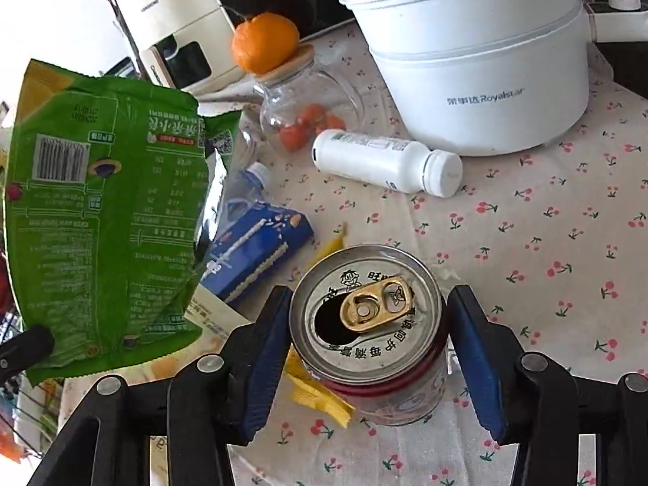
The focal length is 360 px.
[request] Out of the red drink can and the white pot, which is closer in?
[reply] the red drink can
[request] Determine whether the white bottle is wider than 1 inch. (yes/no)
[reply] yes
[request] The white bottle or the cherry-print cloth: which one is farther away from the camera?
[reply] the white bottle
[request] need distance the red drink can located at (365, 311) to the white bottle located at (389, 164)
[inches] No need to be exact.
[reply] 9 inches
